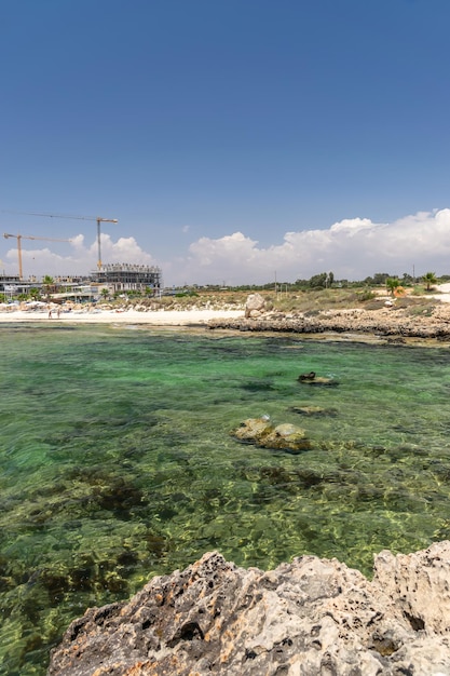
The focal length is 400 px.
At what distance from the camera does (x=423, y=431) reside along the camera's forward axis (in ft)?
39.4

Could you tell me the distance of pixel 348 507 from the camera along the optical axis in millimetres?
7637

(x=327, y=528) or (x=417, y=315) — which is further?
(x=417, y=315)

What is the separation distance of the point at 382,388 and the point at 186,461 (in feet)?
37.5

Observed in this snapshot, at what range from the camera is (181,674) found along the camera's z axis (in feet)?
9.90

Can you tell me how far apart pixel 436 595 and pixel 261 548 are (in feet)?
10.8

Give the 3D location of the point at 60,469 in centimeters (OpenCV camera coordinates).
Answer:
(-390, 311, 939)

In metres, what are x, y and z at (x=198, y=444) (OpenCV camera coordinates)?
(-0.75, 2.96, 11.01)

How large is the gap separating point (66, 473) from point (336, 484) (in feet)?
20.0

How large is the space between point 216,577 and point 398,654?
5.71 feet

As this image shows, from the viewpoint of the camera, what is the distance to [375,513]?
7391 mm

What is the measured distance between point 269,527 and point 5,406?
12.3 metres

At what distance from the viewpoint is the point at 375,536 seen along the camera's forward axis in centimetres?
669

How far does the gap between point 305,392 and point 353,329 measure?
2687cm

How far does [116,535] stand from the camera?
6699 mm

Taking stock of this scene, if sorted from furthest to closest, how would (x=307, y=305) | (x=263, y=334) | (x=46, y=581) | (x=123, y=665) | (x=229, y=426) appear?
(x=307, y=305) → (x=263, y=334) → (x=229, y=426) → (x=46, y=581) → (x=123, y=665)

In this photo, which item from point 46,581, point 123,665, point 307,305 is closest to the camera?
point 123,665

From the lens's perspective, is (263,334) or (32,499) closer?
(32,499)

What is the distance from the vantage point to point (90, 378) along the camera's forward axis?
20.8 meters

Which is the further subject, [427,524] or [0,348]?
[0,348]

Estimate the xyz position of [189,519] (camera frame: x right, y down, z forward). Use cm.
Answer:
(-66, 335, 728)

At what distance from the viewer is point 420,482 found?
8633mm

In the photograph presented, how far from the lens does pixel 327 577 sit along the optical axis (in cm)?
386
